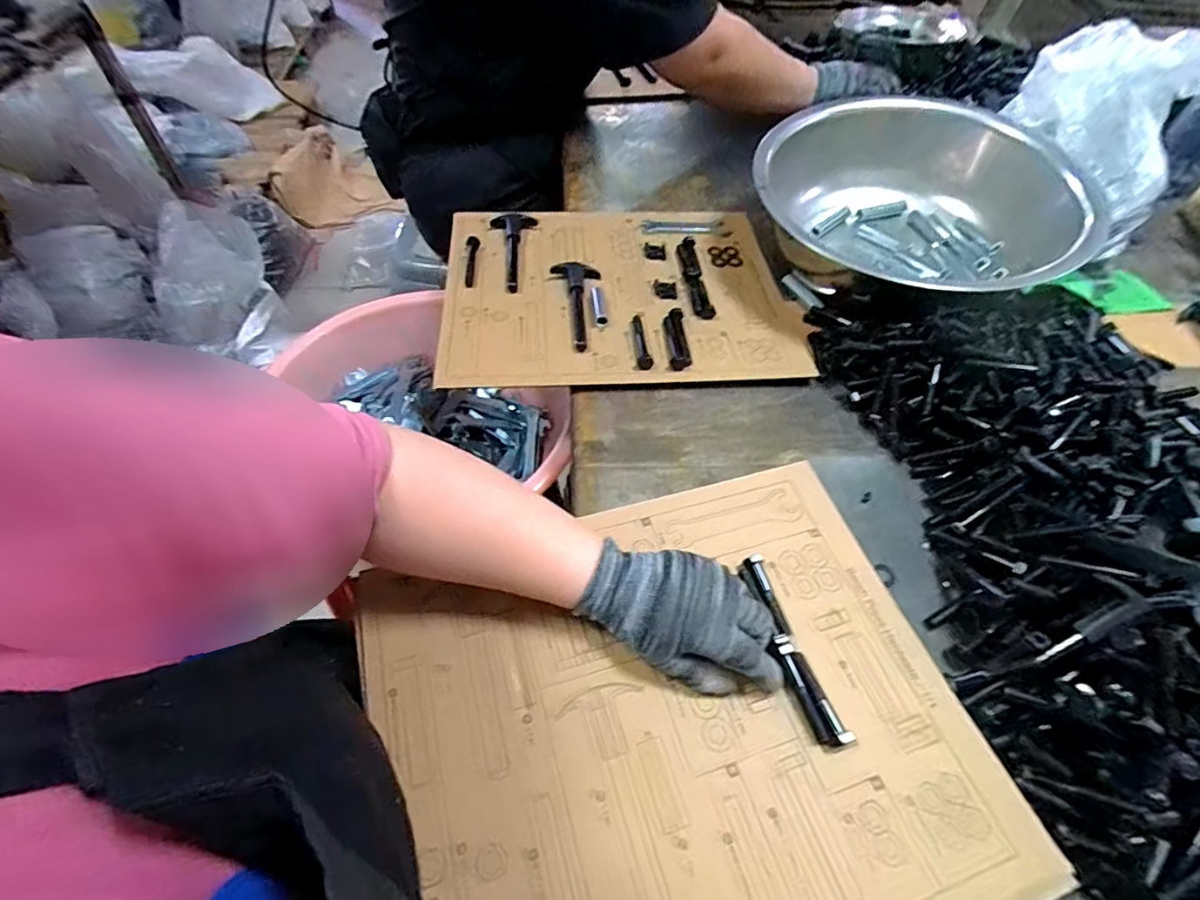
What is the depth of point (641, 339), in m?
0.55
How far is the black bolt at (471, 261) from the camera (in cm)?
61.8
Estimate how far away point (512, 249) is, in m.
0.62
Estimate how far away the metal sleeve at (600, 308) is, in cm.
57.9
